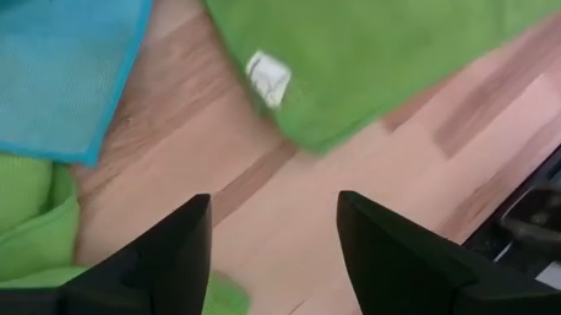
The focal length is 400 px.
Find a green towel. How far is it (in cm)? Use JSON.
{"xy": [368, 7], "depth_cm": 25.7}
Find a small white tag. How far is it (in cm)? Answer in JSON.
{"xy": [270, 74], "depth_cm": 23.7}
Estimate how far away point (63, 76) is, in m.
0.19
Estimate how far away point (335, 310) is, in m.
0.25
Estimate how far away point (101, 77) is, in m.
0.20
